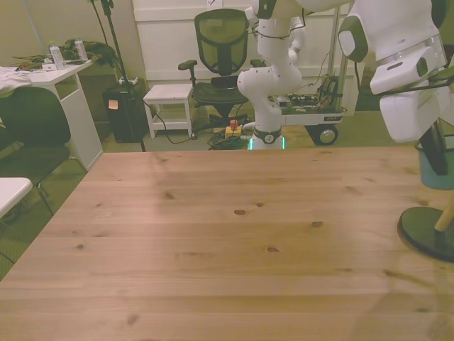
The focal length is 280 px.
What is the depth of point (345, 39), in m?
0.511
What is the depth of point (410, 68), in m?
0.393
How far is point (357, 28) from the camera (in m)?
0.473
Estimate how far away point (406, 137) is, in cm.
41.5
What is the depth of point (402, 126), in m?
0.410
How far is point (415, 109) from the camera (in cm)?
39.5
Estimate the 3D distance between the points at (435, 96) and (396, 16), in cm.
14.8
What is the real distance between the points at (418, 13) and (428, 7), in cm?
2.1
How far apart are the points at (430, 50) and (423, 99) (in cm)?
7.1
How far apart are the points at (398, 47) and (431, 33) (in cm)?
4.6
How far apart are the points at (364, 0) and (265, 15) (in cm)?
42.2
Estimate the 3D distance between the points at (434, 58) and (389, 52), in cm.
6.1
